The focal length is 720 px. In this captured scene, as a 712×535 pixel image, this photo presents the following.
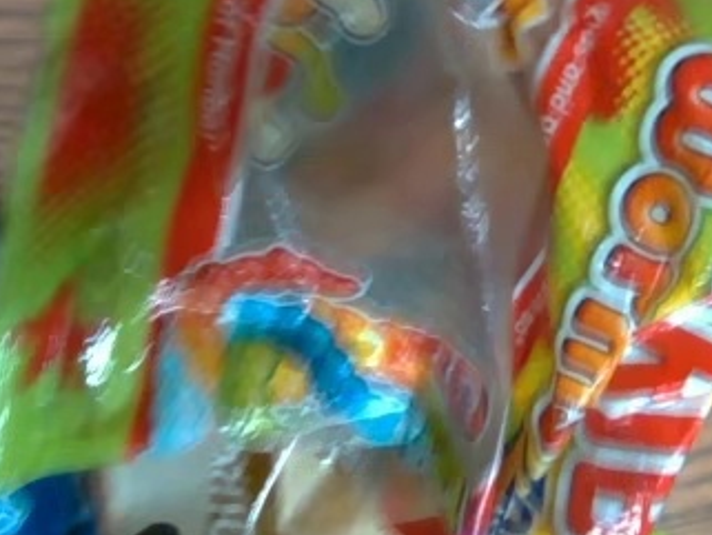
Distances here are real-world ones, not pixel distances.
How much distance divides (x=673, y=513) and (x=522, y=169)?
0.558 ft

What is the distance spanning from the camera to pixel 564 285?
0.347 feet

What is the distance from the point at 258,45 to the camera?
11.7cm

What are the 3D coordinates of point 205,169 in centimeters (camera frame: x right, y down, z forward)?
(-2.4, -1.6, 12.1)

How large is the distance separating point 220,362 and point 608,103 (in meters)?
0.078

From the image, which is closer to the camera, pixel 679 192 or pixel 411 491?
pixel 679 192

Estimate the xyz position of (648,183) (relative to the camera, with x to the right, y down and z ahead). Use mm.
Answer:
(42, -12, 99)

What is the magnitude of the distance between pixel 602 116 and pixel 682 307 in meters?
0.030

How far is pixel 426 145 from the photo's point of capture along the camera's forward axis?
0.381 feet

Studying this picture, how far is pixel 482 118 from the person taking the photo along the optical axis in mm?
112

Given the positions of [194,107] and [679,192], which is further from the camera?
[194,107]

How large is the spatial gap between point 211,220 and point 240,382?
3.0cm

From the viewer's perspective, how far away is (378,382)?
127 mm

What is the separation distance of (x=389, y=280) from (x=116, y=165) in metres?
0.047

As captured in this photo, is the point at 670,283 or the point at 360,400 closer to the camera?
the point at 670,283

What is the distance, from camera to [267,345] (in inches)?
5.11

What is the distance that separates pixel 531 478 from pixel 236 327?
0.057 metres

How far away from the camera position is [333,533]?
0.175 metres

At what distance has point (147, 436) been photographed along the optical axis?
0.135 meters

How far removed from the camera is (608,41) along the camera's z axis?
102 mm

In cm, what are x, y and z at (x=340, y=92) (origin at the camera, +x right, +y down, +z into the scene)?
(-0.2, -2.8, 11.9)
